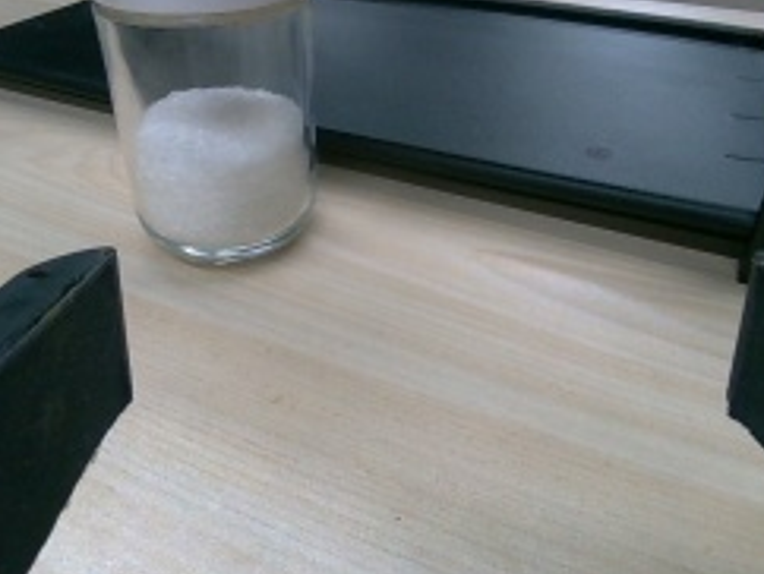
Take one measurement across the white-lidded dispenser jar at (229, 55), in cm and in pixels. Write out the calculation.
Actual size: about 5.4 cm
Endpoints: (105, 59), (307, 53)
Size in pixels = sqrt((307 - 105)^2 + (59 - 53)^2) = 202 px
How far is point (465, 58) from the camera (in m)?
0.342
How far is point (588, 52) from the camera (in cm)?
34.7
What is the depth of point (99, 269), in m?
0.084
